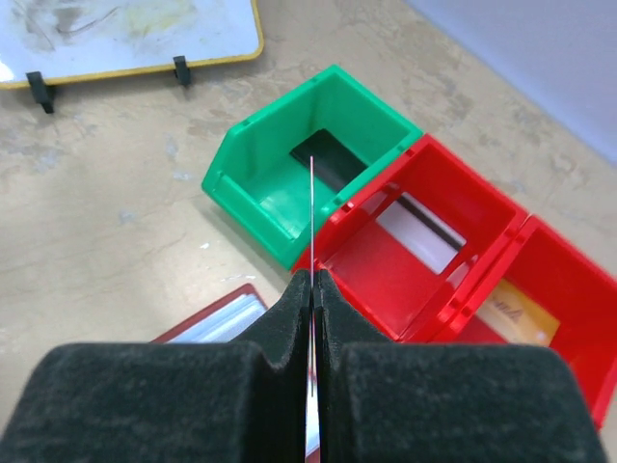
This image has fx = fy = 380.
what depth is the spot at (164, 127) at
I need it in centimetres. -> 42.3 cm
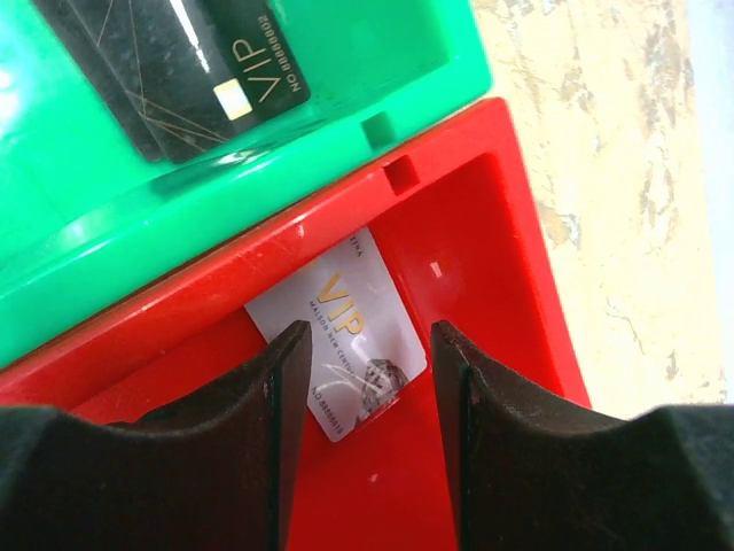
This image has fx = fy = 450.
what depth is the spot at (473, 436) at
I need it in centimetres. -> 8.6 cm
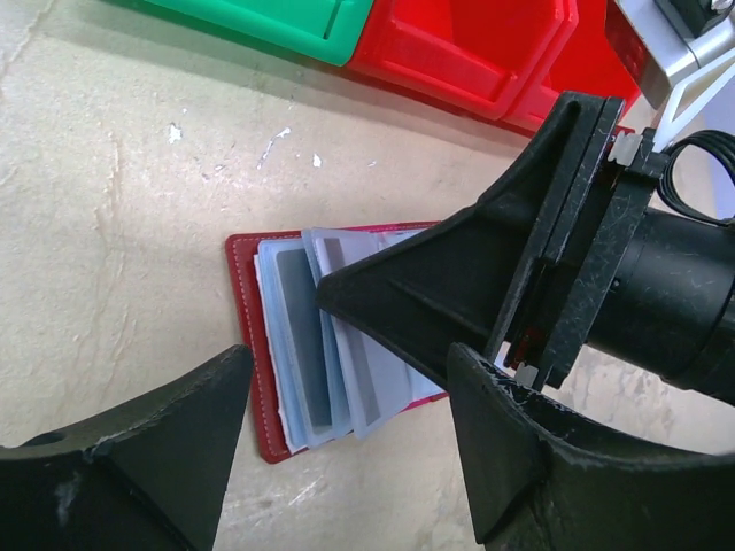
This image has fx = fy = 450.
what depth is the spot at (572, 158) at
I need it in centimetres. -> 12.6 cm
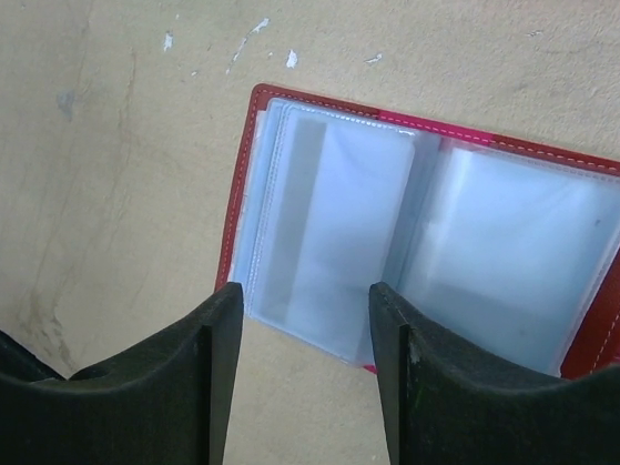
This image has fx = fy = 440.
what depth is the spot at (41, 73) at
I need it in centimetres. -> 26.1 cm
